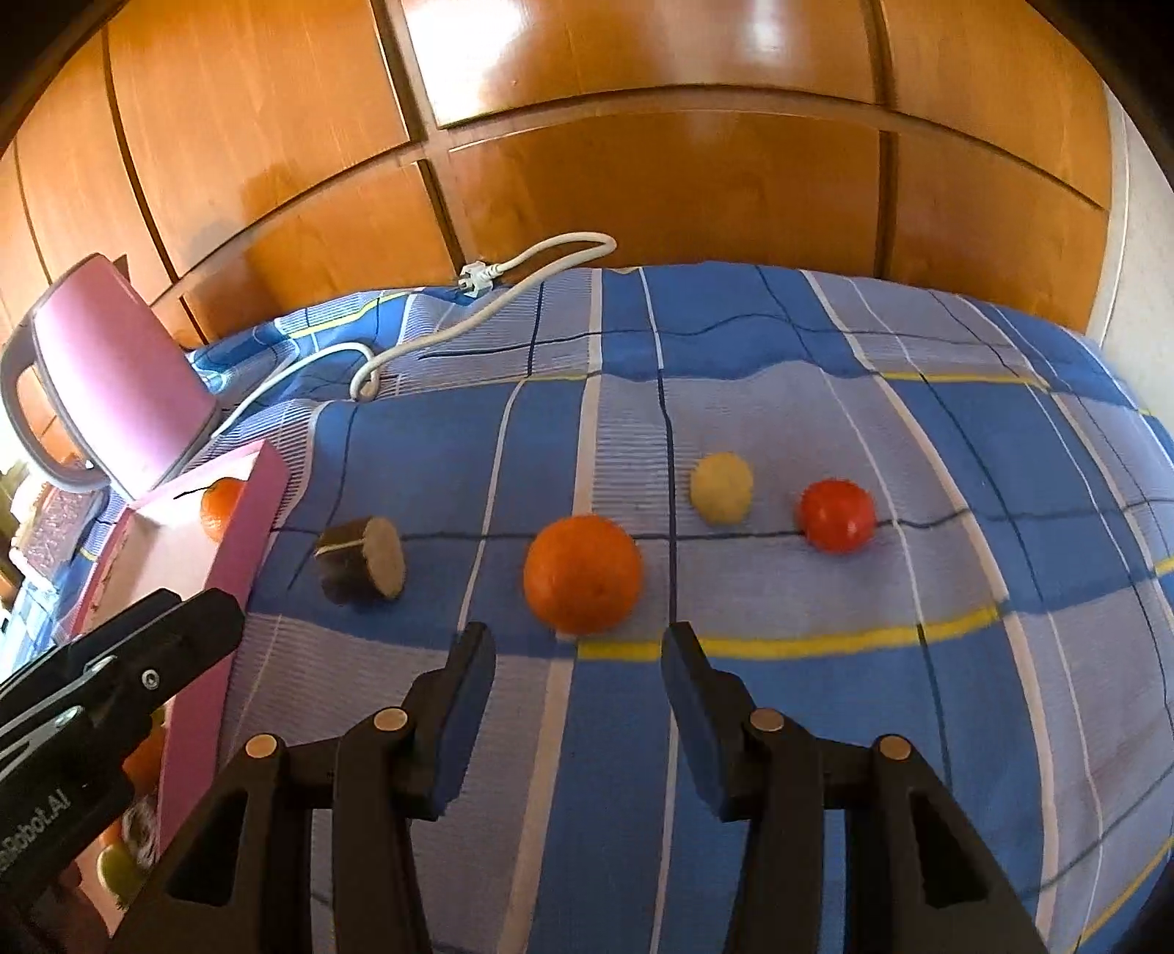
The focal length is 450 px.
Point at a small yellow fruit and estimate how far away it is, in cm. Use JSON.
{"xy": [723, 478], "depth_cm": 16.3}
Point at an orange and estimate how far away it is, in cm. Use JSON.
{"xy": [585, 571], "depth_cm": 13.3}
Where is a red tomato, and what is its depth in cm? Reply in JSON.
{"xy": [837, 514], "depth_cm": 14.2}
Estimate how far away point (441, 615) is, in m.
0.165
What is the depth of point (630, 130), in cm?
25.4
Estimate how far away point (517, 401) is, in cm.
22.5
